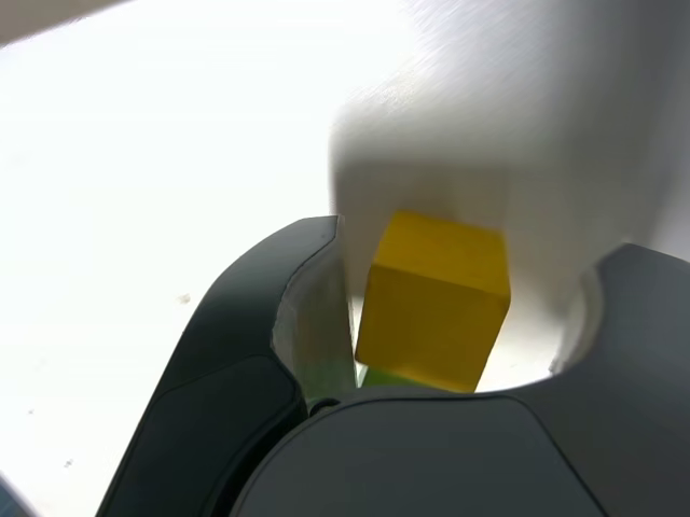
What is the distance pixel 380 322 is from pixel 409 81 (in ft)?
0.25

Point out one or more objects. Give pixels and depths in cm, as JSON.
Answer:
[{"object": "yellow cube", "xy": [435, 303], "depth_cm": 11.3}]

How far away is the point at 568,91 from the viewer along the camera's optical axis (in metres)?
0.12

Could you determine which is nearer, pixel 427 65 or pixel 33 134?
pixel 427 65

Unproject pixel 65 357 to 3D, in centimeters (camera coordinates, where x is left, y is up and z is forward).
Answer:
(17.5, -6.2, 26.4)

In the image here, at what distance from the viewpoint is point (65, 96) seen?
6.64 inches

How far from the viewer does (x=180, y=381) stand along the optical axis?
0.233 feet

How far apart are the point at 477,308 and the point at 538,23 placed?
80 mm

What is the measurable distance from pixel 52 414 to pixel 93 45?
0.906 ft

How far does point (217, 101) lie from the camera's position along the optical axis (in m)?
0.15

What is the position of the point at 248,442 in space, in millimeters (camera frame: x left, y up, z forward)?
(14, -27, 61)

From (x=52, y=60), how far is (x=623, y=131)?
20.3cm

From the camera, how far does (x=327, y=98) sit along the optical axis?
0.460 feet

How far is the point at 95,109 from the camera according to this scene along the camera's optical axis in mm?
168

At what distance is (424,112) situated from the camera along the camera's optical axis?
5.27 inches

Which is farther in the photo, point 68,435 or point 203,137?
point 68,435

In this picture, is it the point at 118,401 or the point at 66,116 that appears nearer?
the point at 66,116

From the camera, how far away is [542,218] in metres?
0.14
